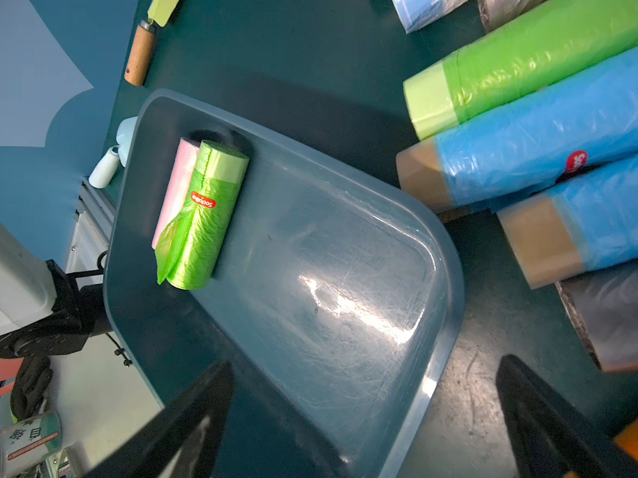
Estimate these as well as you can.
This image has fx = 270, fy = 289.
Along the gripper's pointing direction, how far is the fingertip plane from the green roll near 190,243? [centimeters] Use a full sentence. Answer: Measured along the approach axis, the fingertips are short of the green roll near 190,243 by 17.8 centimeters.
Left or right: where is the pink roll near 187,151 relative to the jaws? Use a full sentence. Answer: Relative to the end effector, the pink roll near 187,151 falls on the left.
How far does the green roll near 190,243 sit to either side of the jaws? [centimeters] Use a full sentence. Answer: The lateral move that lines the hand up with the green roll near 190,243 is 17.4 centimeters left.
how far is the pink roll near 187,151 off the gripper line vertically in the hand cam
[centimeters] Use a full sentence. Answer: Looking through the wrist camera, the vertical separation between the gripper's forward line and the pink roll near 187,151 is 2.7 centimeters up.
